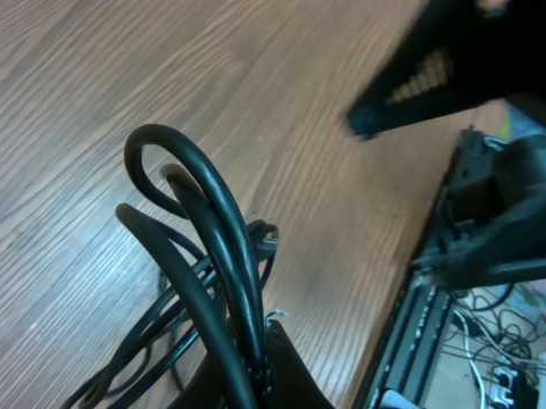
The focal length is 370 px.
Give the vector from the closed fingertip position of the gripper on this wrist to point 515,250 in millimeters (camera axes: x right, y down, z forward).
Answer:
(81, -19, 23)

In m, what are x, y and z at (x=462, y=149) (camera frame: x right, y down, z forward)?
(0.256, -0.075, 0.508)

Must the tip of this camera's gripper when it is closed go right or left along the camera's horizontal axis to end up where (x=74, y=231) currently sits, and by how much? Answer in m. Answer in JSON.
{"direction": "left", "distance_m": 0.177}

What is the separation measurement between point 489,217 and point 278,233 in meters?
0.22

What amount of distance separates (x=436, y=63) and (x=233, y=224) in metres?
0.14

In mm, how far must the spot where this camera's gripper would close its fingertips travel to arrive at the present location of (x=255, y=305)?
26

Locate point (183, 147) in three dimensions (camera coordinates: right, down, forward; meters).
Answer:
(-0.018, -0.012, 0.075)

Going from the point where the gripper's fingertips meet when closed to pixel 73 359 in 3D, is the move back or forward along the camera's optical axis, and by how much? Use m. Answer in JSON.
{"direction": "forward", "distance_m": 0.203}

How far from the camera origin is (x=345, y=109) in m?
0.49

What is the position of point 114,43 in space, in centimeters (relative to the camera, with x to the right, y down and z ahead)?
(-17.9, -18.2, 40.8)

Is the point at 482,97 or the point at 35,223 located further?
the point at 35,223

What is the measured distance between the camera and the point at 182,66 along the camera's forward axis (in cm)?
42.8

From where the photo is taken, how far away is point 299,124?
1.494 feet

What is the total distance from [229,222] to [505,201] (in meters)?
0.36

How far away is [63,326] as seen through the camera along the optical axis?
0.30 meters

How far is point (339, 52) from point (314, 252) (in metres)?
0.29

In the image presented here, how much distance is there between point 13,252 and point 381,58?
0.52m

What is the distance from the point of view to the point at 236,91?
0.44 m

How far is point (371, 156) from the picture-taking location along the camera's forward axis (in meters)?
0.47

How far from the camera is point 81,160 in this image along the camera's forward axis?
353mm

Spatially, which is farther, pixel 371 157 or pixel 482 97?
pixel 371 157

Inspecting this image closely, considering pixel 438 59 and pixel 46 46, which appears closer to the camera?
pixel 438 59

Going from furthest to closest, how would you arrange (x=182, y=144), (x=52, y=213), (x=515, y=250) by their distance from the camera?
(x=52, y=213) → (x=515, y=250) → (x=182, y=144)

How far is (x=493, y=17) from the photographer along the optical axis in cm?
16.1

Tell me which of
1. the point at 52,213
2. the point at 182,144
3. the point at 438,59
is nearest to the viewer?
the point at 182,144

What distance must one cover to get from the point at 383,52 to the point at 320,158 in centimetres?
22.4

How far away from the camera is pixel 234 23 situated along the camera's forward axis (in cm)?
47.5
